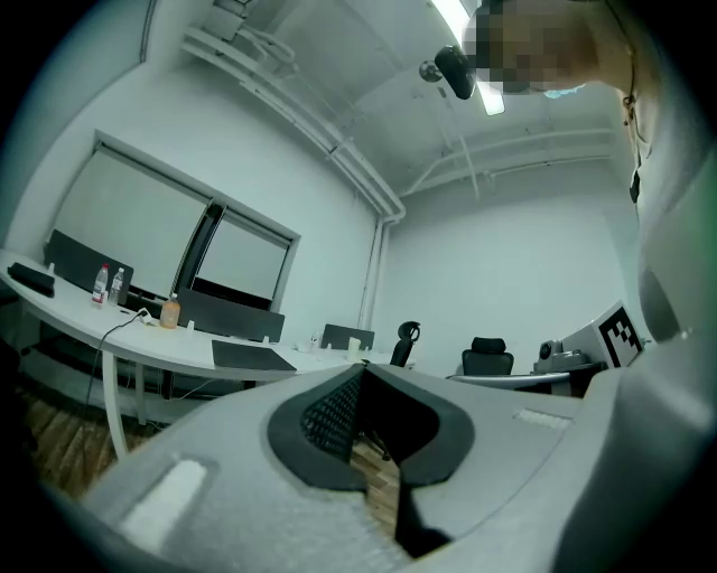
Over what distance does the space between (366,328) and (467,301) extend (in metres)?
1.271

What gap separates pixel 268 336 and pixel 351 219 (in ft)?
5.433

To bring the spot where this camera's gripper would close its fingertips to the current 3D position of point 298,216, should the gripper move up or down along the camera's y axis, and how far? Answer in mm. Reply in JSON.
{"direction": "up", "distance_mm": 701}

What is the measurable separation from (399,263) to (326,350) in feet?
5.179

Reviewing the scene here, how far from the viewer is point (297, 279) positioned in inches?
59.07

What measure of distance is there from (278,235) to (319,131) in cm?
125.8

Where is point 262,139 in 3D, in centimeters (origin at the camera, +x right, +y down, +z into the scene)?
(-95.0, -139.3, 120.4)

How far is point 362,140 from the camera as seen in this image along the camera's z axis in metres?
2.027

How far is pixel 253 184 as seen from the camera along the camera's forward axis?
118.9 centimetres

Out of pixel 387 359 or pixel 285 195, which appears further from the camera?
pixel 387 359

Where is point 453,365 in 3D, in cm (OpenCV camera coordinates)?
(100.3, 90.3, 160.4)

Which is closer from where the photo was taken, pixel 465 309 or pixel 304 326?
pixel 304 326

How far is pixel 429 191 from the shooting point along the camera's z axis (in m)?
2.536

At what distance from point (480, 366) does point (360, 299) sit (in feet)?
5.076

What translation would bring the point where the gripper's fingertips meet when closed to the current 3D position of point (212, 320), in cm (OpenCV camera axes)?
(-100.4, 20.1, 79.7)

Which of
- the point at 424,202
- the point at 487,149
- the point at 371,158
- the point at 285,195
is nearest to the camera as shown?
the point at 285,195

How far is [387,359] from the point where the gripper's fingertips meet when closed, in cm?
174.0

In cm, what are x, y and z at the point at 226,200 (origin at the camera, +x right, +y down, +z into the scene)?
(-109.2, -66.9, 108.7)

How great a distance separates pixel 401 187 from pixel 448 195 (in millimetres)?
850

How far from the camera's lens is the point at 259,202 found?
1.235 m

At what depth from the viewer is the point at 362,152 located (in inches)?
87.36

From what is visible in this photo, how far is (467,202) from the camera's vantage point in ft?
6.786

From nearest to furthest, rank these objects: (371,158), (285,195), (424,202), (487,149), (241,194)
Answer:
(241,194), (285,195), (487,149), (371,158), (424,202)

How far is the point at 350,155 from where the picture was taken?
1.869 m

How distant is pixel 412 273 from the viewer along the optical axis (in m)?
2.260

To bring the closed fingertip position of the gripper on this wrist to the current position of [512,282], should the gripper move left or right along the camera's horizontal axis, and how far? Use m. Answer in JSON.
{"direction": "right", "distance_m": 1.640}

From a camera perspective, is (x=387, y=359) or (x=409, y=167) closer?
(x=387, y=359)
